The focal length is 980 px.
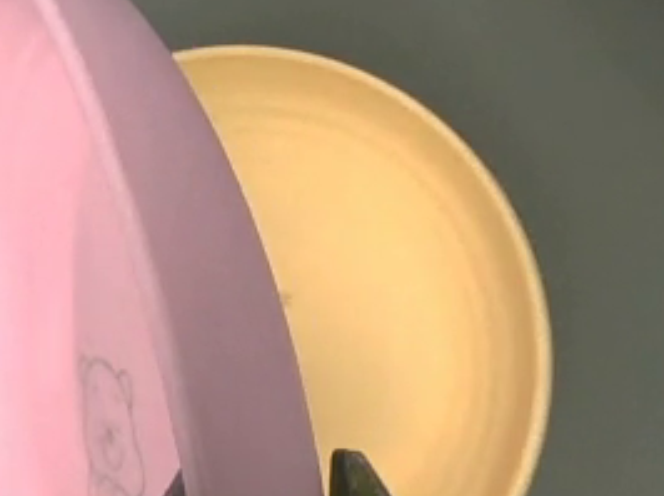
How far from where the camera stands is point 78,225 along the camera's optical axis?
0.703ft

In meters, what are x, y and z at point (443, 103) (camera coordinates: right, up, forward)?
(0.037, 0.047, 0.331)

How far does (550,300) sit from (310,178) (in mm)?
87

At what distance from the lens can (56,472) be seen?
0.747ft

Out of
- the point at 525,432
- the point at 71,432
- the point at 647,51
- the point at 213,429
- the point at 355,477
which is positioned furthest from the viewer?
the point at 647,51

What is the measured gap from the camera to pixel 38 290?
0.739 ft

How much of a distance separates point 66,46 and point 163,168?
1.7cm

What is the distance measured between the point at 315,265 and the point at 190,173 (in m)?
0.214

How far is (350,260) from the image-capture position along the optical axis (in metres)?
0.319

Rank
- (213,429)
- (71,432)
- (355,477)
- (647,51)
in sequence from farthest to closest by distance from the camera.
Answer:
(647,51) > (71,432) > (355,477) > (213,429)

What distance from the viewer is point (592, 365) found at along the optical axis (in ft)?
1.014

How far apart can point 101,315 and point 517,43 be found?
0.181m

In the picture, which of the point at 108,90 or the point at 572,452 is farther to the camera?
the point at 572,452

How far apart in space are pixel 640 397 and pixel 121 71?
9.45 inches

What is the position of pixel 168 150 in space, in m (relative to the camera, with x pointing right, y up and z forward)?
(-0.018, 0.010, 0.107)

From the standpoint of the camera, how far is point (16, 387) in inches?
9.18

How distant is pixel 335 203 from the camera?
0.320m

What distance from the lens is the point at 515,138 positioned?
325 mm

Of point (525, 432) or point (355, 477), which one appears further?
point (525, 432)

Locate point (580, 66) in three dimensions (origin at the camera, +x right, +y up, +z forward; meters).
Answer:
(0.081, 0.059, 0.325)

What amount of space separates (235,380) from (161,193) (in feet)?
0.069

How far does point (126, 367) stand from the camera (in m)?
0.204
